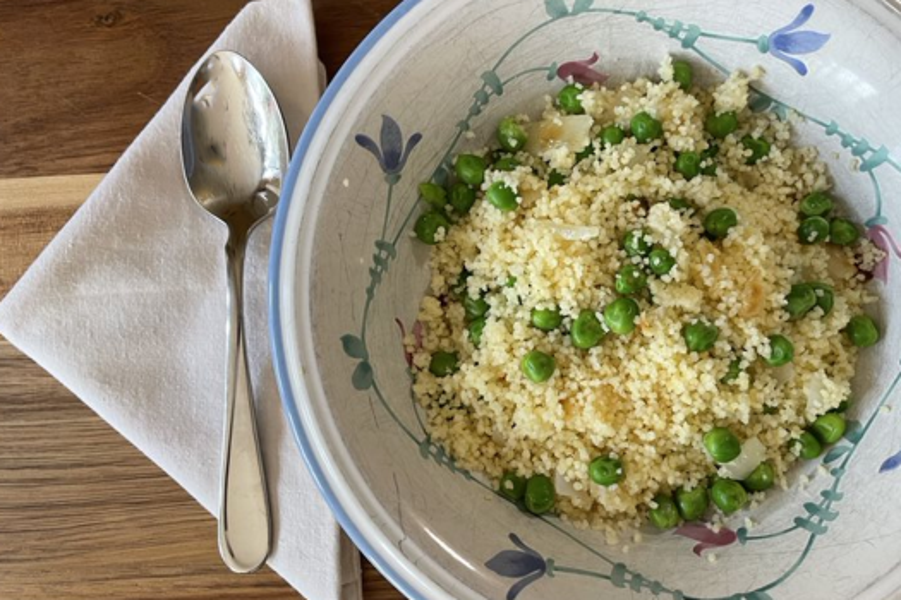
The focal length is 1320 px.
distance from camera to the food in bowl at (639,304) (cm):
41.6
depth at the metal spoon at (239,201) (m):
0.452
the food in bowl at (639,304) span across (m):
0.149
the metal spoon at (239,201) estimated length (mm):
179
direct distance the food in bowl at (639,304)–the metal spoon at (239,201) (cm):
14.1
